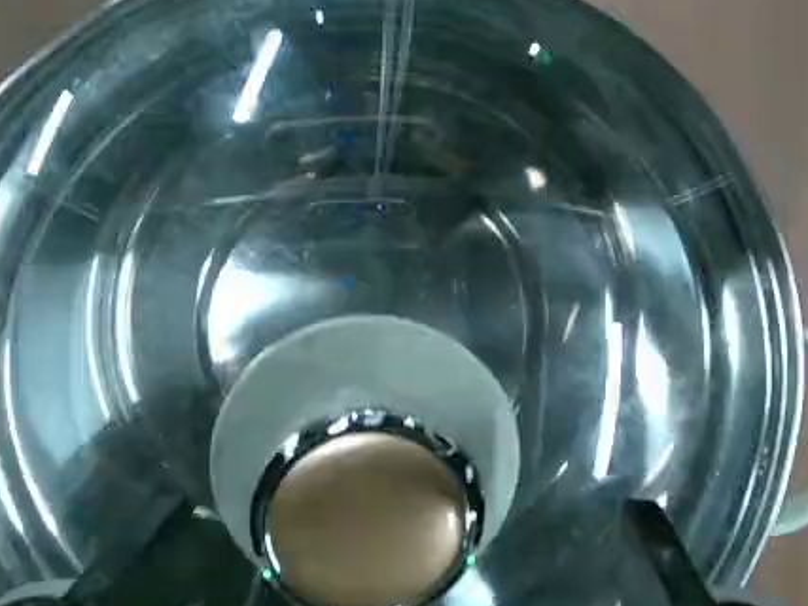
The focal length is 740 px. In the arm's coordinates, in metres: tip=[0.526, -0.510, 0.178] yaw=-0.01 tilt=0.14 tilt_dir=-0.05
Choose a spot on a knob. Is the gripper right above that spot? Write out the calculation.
Knob: pixel (368, 516)
Spot straight below the gripper: (411, 511)
Error right in the picture ≈ -0.009 m
Error up in the picture ≈ 0.012 m
Picture right, in the arm's axes = (cos(yaw), sin(yaw)) = (cos(-0.01), sin(-0.01)) = (1.000, -0.010)
Picture up, in the arm's axes = (-sin(yaw), cos(yaw)) = (0.010, 1.000)
Move = error right * picture right + error up * picture up = -0.009 * (1.000, -0.010) + 0.012 * (0.010, 1.000) = (-0.009, 0.012) m
New position = tip + move = (0.526, -0.510) + (-0.009, 0.012) = (0.517, -0.498) m
Distance to move = sqrt((-0.009)^2 + 0.012^2) = 0.015 m
Lined up (within 0.02 m)? 0.015 < 0.02, so yes
